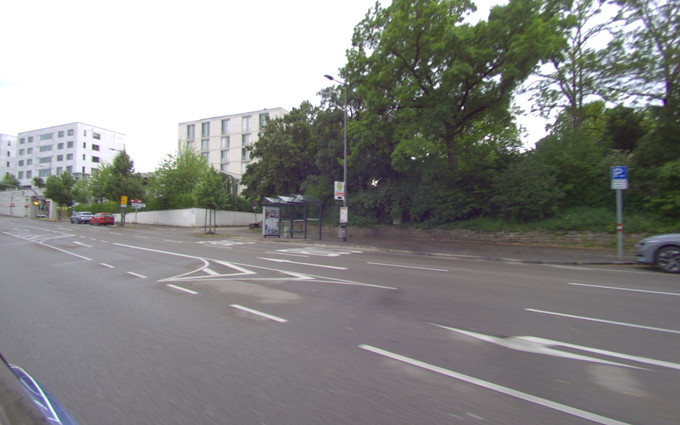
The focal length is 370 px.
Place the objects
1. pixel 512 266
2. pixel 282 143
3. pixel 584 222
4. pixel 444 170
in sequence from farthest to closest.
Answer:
1. pixel 282 143
2. pixel 444 170
3. pixel 584 222
4. pixel 512 266

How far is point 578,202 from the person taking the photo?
19.5 m

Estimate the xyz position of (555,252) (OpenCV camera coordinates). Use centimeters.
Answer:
(842, 153, 1448)

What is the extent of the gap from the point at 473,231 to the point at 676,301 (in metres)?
14.9

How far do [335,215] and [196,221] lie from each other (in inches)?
885

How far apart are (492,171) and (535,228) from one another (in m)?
4.00

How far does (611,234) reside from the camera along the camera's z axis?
54.3 feet

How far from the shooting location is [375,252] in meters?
16.5

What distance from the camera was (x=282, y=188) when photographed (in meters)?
36.6

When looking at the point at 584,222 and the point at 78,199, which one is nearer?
the point at 584,222

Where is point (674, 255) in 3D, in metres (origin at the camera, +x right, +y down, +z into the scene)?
(9.06, 1.13, 10.06)

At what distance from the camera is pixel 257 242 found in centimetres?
2328

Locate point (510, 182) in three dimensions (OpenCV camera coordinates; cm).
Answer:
(914, -157, 1983)

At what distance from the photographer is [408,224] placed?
24.5 metres

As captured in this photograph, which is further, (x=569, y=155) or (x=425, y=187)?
(x=425, y=187)

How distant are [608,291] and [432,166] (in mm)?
15799

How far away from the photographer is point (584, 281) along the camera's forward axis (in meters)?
8.59

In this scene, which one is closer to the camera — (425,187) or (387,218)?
(425,187)

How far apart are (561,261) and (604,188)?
9259mm

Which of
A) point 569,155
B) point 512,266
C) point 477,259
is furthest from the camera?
point 569,155

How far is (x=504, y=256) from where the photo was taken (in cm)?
1318

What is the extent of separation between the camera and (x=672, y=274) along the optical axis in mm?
9727

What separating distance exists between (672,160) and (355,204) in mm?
17900
